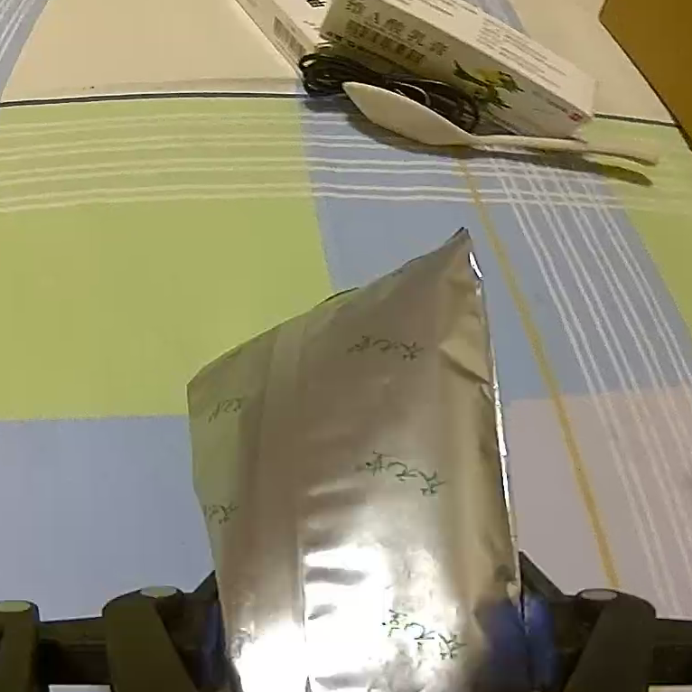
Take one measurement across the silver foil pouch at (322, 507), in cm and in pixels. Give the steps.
Physical size ~ 5.7 cm
Edge pixels: (206, 521), (505, 486)
Size in pixels = sqrt((505 - 206)**2 + (521 - 486)**2) = 301 px
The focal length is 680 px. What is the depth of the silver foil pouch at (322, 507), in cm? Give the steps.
Depth = focal length * physical size / size in pixels = 680 * 5.7 / 301 = 12.9 cm
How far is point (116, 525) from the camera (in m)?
0.18
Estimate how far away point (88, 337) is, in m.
0.21
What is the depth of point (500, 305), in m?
0.25
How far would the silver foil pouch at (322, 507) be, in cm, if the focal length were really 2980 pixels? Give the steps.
Depth = focal length * physical size / size in pixels = 2980 * 5.7 / 301 = 56.4 cm
